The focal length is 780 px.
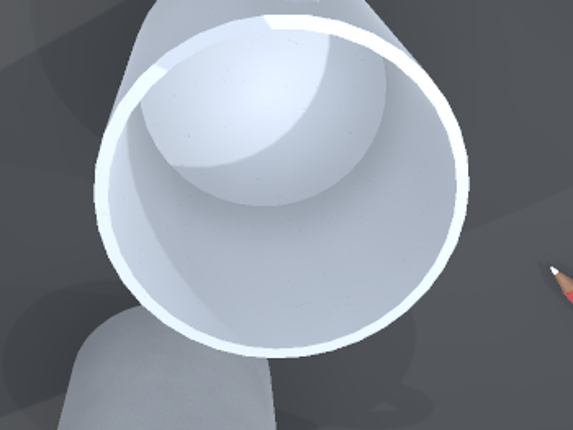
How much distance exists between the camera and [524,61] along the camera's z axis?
0.267m

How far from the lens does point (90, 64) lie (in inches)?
10.10

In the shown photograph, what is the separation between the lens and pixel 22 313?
29.3cm

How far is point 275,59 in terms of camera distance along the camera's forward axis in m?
0.256

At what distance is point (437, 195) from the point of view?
200 millimetres

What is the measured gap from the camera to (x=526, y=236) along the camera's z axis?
0.297 m

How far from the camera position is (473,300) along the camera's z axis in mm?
307
